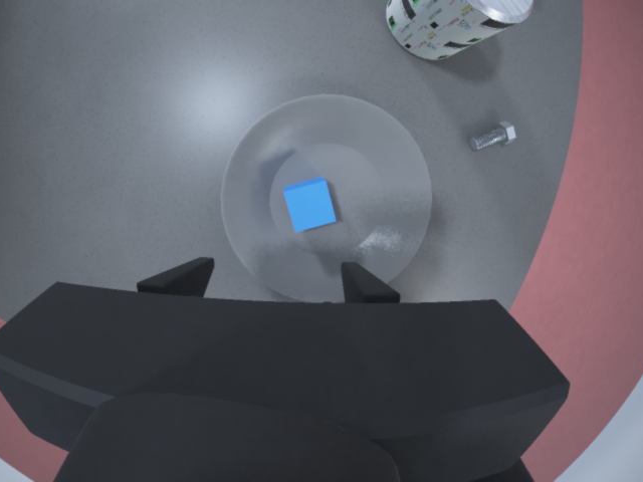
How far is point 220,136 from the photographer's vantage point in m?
0.226

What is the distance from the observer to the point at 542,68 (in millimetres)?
227

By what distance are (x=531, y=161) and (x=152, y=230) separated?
1.258 feet

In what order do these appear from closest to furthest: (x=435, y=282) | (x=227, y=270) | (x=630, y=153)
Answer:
1. (x=227, y=270)
2. (x=435, y=282)
3. (x=630, y=153)

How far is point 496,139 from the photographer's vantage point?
233 millimetres

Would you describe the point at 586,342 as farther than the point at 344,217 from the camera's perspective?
Yes

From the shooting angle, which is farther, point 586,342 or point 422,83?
point 586,342

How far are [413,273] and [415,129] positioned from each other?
134 millimetres

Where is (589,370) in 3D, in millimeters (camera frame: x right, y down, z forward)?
(2063, 971, 1505)

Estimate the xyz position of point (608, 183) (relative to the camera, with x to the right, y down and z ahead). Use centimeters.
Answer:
(151.5, -29.9, 105.4)

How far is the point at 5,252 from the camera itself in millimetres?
226

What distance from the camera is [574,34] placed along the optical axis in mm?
214

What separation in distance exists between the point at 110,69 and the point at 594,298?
2.188 meters

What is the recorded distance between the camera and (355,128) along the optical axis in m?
0.223

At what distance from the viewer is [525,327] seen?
1.234 meters

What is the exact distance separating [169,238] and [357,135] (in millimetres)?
185

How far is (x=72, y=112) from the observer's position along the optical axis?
0.198 m
